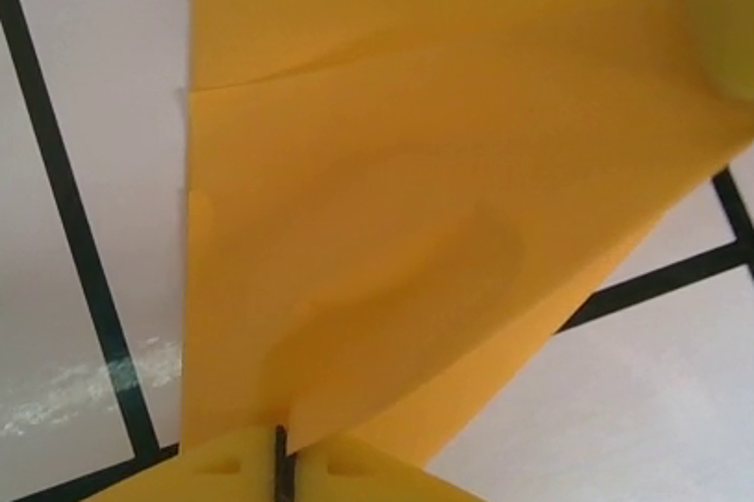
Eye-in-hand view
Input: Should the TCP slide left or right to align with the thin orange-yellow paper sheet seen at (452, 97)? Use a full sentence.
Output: The lateral correction needed for the thin orange-yellow paper sheet seen at (452, 97) is to the right.
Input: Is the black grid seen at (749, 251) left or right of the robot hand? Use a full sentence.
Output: The side of the gripper that the black grid seen at (749, 251) is on is the right.
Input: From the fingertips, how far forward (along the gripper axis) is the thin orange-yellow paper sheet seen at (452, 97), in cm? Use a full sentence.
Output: The approach-axis offset between the TCP and the thin orange-yellow paper sheet seen at (452, 97) is 4.4 cm.
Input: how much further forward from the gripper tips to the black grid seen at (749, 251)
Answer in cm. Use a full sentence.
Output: Ignoring sideways offset, the black grid seen at (749, 251) is ahead of the fingertips along the gripper's pointing direction by 3.2 cm.
